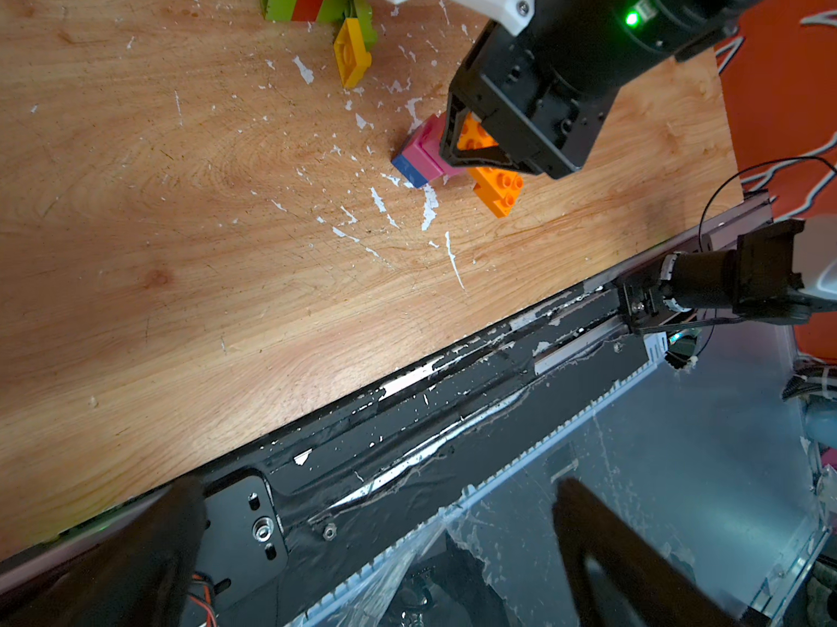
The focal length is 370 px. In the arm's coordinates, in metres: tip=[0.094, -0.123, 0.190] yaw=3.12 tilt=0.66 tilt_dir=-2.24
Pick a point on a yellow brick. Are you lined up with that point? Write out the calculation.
Yellow brick: pixel (352, 52)
Going straight down, the gripper lands at: (266, 378)
Offset right in the image: about 0.053 m
Offset up in the image: about 0.216 m
Image right, in the arm's axes = (cos(yaw), sin(yaw)) = (cos(3.12), sin(3.12)) = (-1.000, 0.022)
Image up, in the arm's axes = (-sin(yaw), cos(yaw)) = (-0.022, -1.000)
Move = offset right * image right + offset up * image up = 0.053 * (-1.000, 0.022) + 0.216 * (-0.022, -1.000) = (-0.058, -0.215) m
Target = tip + move = (0.094, -0.123) + (-0.058, -0.215) = (0.036, -0.338) m
Length of the move = sqrt((-0.058)^2 + (-0.215)^2) = 0.223 m
Lined up (within 0.02 m)? 0.223 >= 0.02, so no
